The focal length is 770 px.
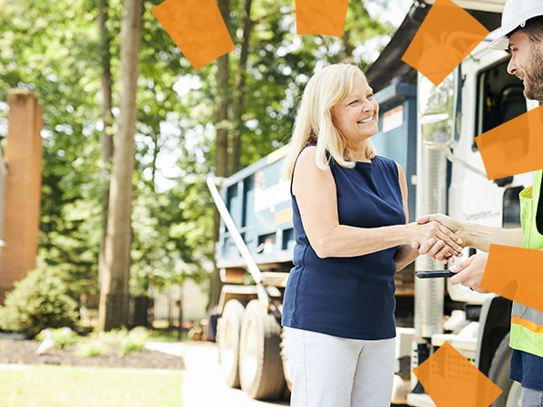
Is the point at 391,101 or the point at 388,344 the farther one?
the point at 391,101

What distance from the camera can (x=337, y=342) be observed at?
8.41 feet

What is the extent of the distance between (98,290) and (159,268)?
5.34m

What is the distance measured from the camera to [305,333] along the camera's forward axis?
259 cm

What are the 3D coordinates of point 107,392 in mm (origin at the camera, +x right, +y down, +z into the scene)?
(-1859, 2147, 8628)

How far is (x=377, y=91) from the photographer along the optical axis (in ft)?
21.8

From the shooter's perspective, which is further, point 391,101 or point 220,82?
point 220,82

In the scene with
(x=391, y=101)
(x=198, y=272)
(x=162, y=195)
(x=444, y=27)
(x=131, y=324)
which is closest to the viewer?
(x=444, y=27)

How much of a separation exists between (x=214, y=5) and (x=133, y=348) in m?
10.3

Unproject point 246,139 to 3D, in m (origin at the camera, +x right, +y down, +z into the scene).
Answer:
(-0.75, -1.90, 22.57)

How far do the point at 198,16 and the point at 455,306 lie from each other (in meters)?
3.25

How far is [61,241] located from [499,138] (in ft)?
92.7

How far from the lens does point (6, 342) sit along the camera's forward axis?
14.0m

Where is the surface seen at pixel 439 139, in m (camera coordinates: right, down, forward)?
(0.91, -0.35, 4.22)

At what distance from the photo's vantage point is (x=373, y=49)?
70.7 ft

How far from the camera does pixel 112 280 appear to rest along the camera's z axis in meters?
15.7

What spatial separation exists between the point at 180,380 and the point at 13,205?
14.6 metres

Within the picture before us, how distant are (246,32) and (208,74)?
1.72m

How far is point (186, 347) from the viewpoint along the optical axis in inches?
610

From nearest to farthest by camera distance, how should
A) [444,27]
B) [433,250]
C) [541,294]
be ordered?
[541,294] < [433,250] < [444,27]

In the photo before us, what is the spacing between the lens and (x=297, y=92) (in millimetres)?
22796

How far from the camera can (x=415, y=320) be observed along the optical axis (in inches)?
213

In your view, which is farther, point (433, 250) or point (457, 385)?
point (457, 385)
